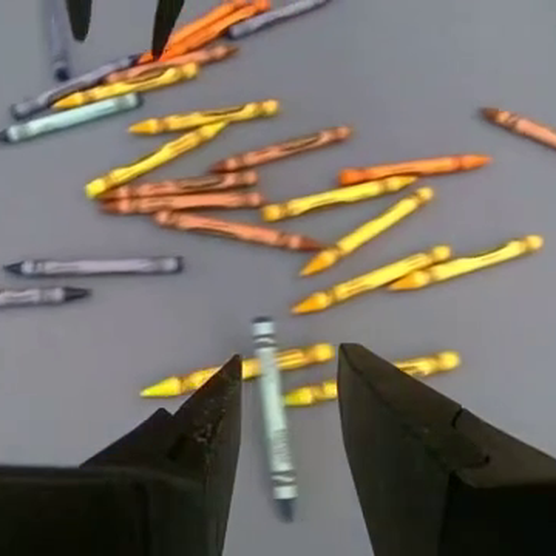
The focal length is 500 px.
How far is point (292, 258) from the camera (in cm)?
26.9
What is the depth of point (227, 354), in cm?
24.5
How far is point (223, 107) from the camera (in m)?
0.31
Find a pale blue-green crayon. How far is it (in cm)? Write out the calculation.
Location: (269, 405)
Opposite edges: (260, 317), (288, 520)
Size in the image = √((288 − 260)² + (520 − 317)²) = 205 px
Actual size ≈ 9.0 cm
Depth = focal length × actual size / size in the image = 500 × 9.0 / 205 = 22.0 cm
